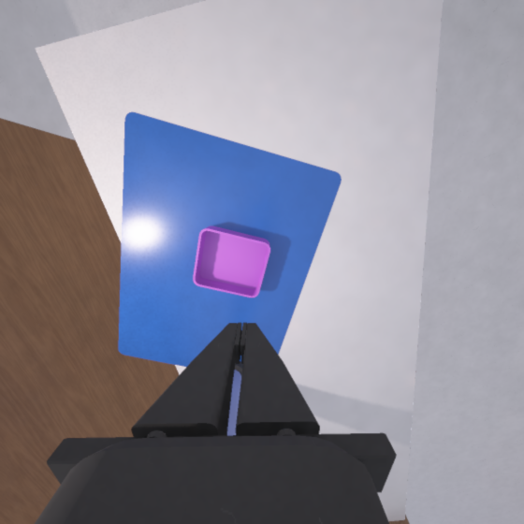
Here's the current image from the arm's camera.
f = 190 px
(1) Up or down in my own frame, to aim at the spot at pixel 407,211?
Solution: up
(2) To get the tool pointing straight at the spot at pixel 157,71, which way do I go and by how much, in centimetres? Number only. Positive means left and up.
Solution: (15.7, 26.3)
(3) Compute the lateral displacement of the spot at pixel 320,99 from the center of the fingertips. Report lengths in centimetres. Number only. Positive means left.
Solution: -11.7
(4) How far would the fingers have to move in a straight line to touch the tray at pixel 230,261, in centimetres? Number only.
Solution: 31.8
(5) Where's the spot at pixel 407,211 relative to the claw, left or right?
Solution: right
